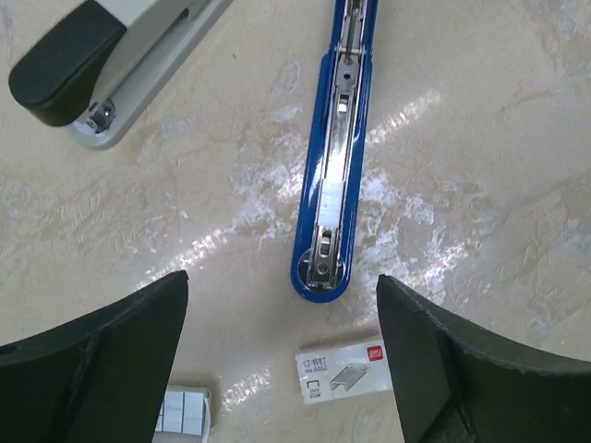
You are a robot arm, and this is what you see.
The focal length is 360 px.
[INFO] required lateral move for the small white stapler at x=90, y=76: left
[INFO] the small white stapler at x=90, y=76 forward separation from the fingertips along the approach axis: 4 in
